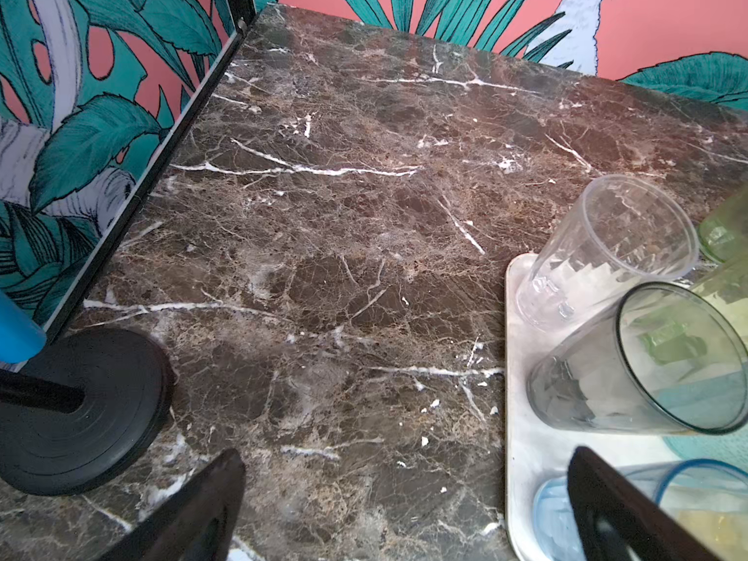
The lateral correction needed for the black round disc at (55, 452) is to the left.
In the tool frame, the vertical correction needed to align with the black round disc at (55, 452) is 12 centimeters down.
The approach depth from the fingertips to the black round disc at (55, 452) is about 9 centimeters.
